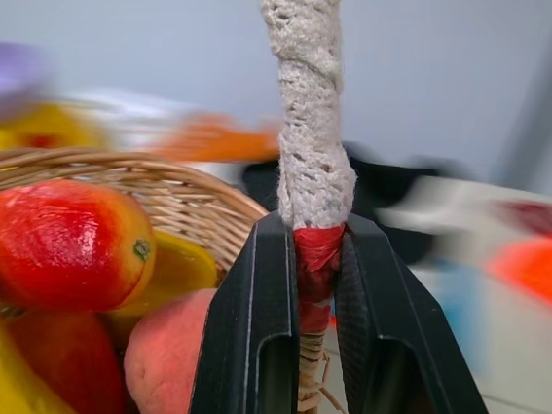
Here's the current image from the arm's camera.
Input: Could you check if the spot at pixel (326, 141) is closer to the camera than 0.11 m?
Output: yes
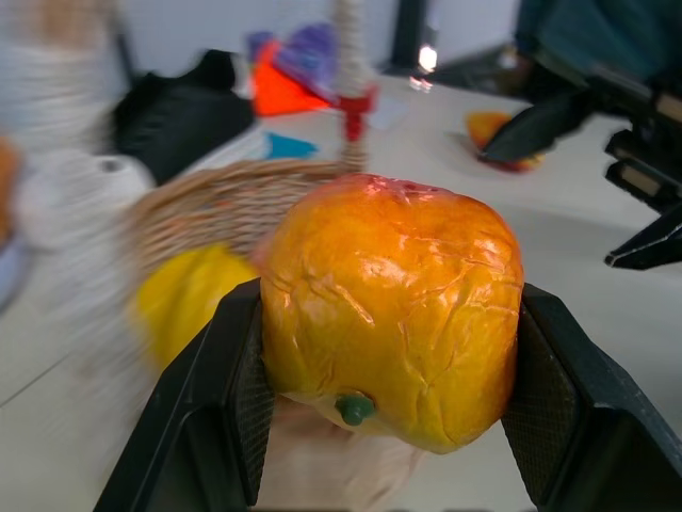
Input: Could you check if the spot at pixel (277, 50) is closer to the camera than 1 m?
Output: yes
